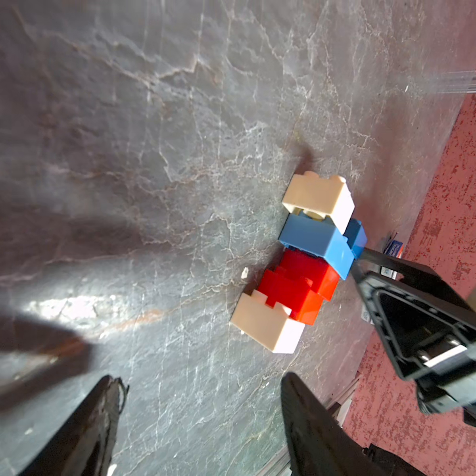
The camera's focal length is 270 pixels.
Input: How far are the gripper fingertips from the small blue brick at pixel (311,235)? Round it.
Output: 4 inches.
